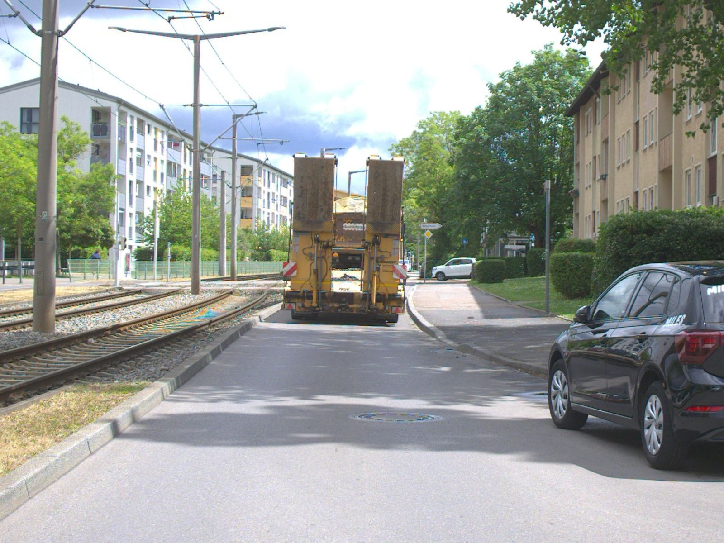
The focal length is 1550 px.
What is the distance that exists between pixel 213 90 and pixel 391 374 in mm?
40016

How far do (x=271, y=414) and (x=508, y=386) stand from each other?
446 centimetres

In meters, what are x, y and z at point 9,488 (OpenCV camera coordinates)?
(-2.08, 1.27, 9.15)

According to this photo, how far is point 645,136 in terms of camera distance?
62.0 meters

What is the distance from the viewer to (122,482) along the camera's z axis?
400 inches

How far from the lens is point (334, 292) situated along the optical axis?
3181 cm

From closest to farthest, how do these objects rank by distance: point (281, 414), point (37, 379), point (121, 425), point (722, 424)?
1. point (722, 424)
2. point (121, 425)
3. point (281, 414)
4. point (37, 379)

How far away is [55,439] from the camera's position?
1170 centimetres

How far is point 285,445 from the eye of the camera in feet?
39.8

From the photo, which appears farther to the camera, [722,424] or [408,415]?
[408,415]

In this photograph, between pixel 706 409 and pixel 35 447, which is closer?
pixel 706 409

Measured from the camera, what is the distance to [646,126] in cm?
6175

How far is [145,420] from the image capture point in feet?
43.1

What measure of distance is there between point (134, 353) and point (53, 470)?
49.4 ft

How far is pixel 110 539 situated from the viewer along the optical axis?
815 centimetres

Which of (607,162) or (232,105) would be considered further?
(607,162)

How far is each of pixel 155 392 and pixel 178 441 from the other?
2.92m

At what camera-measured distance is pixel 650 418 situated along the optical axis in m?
10.9

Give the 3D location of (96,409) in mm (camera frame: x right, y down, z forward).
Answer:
(-2362, 1217, 13788)

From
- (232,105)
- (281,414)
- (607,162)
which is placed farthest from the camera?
(607,162)

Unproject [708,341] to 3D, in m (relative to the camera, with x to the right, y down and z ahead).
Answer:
(2.33, 0.47, 10.42)

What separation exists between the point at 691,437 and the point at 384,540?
2840 mm

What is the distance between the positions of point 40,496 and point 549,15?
18.0m
